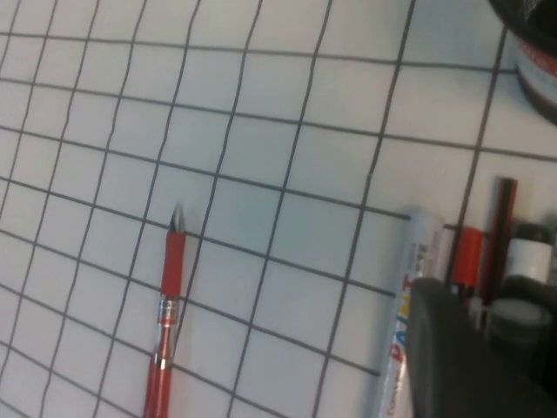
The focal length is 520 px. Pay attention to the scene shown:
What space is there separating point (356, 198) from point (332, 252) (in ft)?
0.11

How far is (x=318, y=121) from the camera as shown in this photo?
304 millimetres

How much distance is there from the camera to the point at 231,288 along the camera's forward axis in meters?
0.31

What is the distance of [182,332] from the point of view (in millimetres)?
325

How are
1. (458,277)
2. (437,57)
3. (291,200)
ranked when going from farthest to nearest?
1. (291,200)
2. (437,57)
3. (458,277)

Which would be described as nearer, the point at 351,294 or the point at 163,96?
the point at 351,294

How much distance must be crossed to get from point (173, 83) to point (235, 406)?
21.3 centimetres

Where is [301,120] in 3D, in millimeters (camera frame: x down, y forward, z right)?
(-56, 311, 18)

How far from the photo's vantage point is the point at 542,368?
3.89 inches

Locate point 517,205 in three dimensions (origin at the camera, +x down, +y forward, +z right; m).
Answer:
(-0.005, 0.246, 0.114)

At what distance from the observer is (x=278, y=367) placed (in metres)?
0.29

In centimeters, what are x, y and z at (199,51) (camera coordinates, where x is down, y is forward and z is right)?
(-10.9, 35.4, -4.8)

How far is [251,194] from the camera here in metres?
0.32

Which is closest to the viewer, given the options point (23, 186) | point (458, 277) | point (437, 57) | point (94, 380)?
point (458, 277)

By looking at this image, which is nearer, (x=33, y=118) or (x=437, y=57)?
(x=437, y=57)

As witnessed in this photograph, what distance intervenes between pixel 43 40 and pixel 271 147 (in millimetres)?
244

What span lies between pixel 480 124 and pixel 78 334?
288 mm

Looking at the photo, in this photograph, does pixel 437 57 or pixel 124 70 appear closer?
pixel 437 57

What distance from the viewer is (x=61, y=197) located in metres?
0.40

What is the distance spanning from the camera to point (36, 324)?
15.31 inches

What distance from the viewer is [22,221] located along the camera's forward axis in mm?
412

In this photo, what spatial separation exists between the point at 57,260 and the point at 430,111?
278 millimetres

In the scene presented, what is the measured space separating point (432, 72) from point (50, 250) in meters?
0.29
